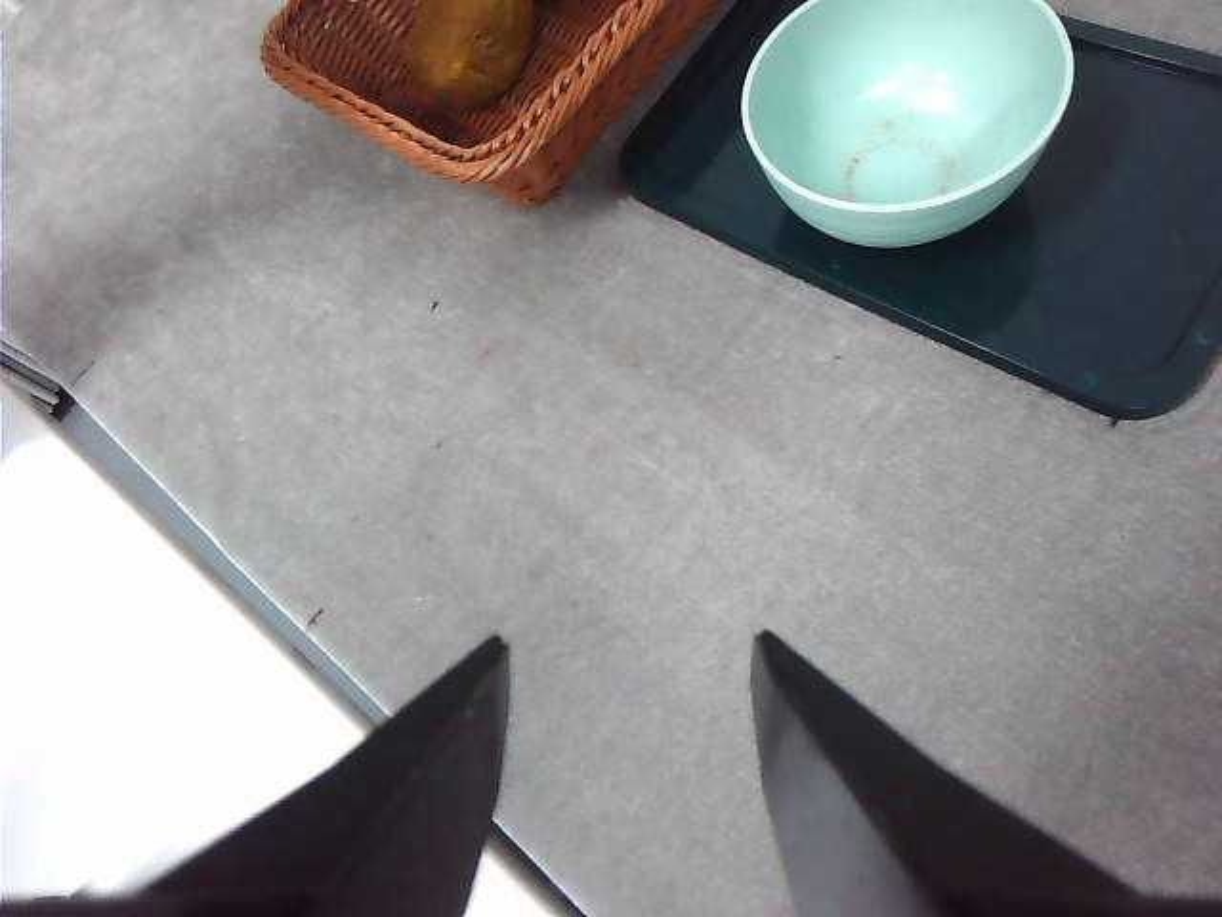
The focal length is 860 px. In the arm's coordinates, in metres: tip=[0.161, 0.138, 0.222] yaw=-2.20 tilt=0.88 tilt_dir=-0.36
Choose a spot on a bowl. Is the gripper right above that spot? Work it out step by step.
Bowl: pixel (905, 115)
Going straight down, the gripper lands at: (807, 798)
Gap right in the image ≈ 0.070 m
Gap up in the image ≈ 0.278 m
Image right, in the arm's axes = (cos(yaw), sin(yaw)) = (cos(-2.20), sin(-2.20)) = (-0.589, -0.808)
Image up, in the arm's axes = (-sin(yaw), cos(yaw)) = (0.808, -0.589)
Move = gap right · image right + gap up · image up = 0.070 · (-0.589, -0.808) + 0.278 · (0.808, -0.589) = (0.183, -0.220) m
Target = tip + move = (0.161, 0.138) + (0.183, -0.220) = (0.344, -0.082) m
Distance to move = √(0.183² + (-0.220)²) = 0.286 m
Lined up (within 0.02 m)? 0.286 ≥ 0.02, so no
